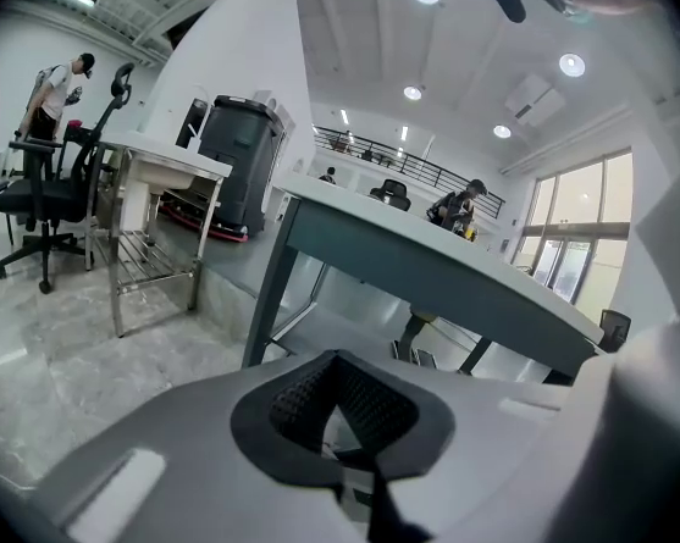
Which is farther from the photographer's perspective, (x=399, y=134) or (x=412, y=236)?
(x=399, y=134)

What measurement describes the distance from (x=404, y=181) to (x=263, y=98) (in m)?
4.682

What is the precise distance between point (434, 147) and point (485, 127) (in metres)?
1.848

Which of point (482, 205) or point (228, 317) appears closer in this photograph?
point (228, 317)

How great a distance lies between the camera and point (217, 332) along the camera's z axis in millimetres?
805

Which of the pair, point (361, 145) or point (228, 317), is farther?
point (361, 145)

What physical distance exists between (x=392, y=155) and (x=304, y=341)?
22.524 ft

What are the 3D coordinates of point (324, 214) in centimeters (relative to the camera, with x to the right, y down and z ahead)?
(-2.2, -8.1, 25.1)

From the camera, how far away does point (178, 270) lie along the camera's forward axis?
2.580ft

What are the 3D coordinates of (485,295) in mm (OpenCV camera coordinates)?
(200, 36, 217)

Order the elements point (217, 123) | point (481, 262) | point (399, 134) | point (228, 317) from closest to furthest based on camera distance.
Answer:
1. point (481, 262)
2. point (228, 317)
3. point (217, 123)
4. point (399, 134)

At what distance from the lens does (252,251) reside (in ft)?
3.988

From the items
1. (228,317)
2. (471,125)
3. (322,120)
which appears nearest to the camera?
(228,317)

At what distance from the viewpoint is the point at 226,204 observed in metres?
1.089

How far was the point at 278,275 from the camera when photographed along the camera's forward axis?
0.966 feet

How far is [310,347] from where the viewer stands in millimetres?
438

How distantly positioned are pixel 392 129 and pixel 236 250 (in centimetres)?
709.0

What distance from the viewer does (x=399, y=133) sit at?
5465 millimetres

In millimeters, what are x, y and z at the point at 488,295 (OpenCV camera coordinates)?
(206, 36, 216)

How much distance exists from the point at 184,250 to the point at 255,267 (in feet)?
1.346

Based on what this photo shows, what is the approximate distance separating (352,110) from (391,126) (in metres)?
1.611

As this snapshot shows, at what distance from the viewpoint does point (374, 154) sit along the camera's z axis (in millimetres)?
5862

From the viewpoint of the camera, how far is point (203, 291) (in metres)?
0.815
